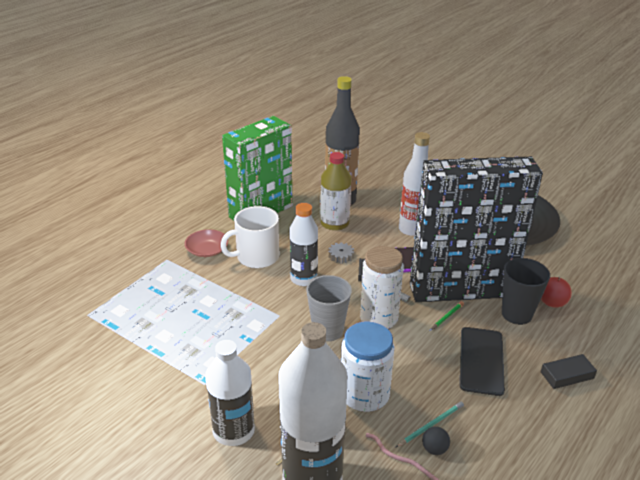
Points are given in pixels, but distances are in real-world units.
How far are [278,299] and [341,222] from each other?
0.882 ft

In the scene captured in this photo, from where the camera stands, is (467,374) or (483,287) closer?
(467,374)

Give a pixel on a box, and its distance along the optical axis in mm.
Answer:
(258,166), 1483 mm

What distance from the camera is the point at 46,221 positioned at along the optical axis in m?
1.558

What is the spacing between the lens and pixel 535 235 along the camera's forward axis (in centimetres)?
151.9

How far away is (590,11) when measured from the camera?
2774 millimetres

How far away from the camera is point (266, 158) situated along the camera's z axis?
1489mm

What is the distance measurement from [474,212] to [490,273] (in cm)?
15.2

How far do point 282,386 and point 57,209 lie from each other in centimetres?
95.1

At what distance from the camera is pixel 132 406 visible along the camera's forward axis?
1.137m

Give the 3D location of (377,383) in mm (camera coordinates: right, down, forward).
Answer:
(90, 226, 1091)

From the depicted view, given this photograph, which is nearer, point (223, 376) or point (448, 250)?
point (223, 376)

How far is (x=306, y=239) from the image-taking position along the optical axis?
1321 millimetres

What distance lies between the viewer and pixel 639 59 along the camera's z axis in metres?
2.372

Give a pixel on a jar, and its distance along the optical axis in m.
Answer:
(368,365), 1.064 m

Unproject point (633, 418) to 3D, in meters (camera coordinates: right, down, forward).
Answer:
(0.510, 0.290, 1.129)

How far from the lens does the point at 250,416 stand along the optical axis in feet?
3.490

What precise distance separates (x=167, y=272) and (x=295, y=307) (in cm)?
28.4

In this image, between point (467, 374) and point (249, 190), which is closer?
point (467, 374)
